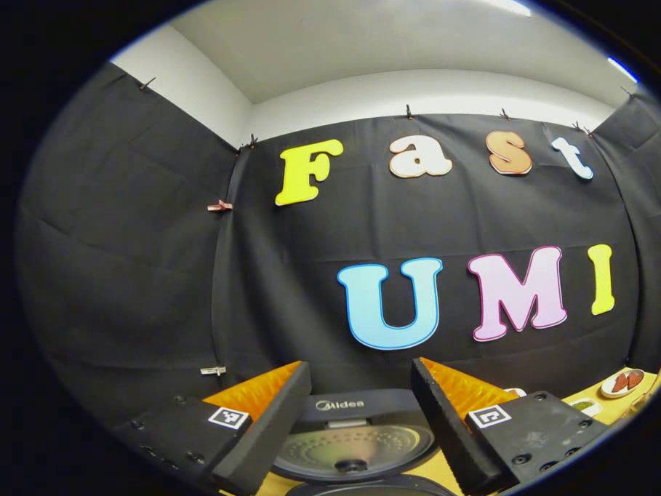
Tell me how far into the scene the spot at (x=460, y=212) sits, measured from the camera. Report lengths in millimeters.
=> 687 millimeters
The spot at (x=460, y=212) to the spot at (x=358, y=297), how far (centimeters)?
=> 47.1 centimeters
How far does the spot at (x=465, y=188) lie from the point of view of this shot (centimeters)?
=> 71.0 centimeters
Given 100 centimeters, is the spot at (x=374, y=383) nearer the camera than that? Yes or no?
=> yes
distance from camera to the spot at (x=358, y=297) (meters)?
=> 0.698 meters
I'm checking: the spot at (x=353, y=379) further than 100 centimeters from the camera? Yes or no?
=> no
